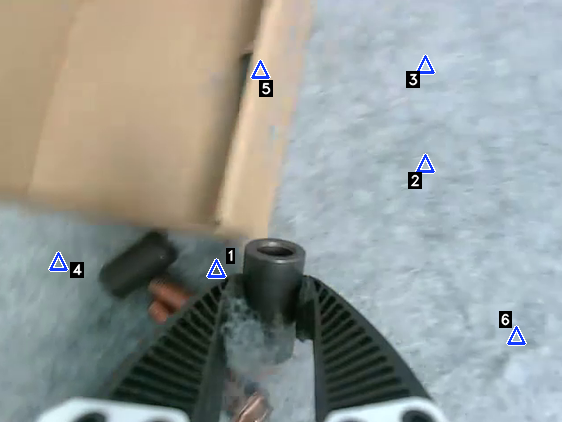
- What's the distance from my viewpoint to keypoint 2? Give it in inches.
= 7.1
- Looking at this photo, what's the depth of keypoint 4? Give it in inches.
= 8.5
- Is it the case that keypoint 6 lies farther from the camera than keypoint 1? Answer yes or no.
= No
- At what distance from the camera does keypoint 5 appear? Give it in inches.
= 6.0
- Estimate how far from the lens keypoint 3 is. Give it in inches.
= 7.4
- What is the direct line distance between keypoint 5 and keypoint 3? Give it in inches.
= 3.4
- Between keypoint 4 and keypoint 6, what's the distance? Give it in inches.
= 8.7
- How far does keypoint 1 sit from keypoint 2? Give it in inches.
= 4.3
